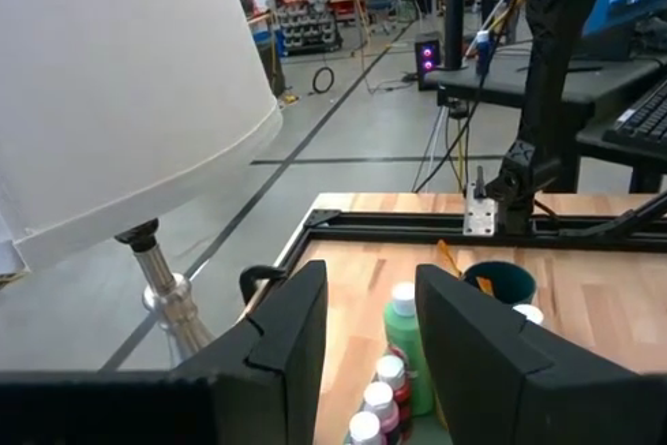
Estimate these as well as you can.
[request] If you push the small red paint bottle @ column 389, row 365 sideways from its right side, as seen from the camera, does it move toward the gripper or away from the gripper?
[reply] Toward the gripper.
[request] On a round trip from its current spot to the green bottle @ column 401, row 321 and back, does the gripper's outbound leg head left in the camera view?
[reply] No.
